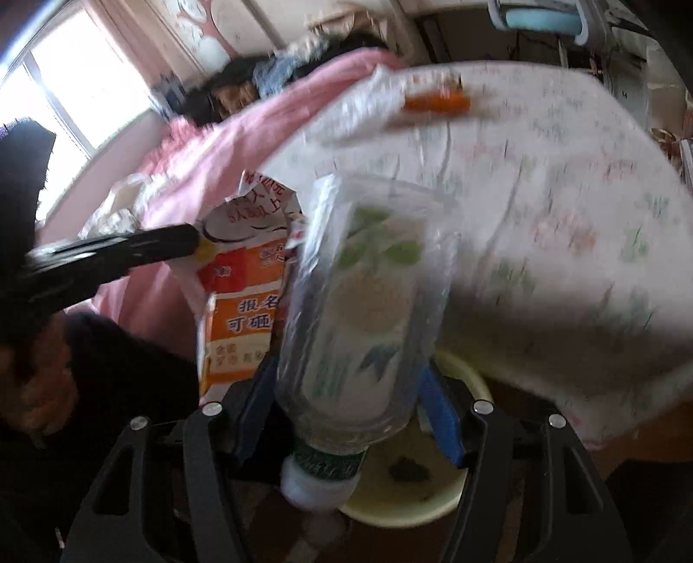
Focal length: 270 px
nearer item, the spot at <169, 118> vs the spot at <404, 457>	The spot at <404, 457>.
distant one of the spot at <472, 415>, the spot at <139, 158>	The spot at <139, 158>.
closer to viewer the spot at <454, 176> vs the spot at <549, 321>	The spot at <549, 321>.
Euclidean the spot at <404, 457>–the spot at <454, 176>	17.5 inches.
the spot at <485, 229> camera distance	5.3 inches.
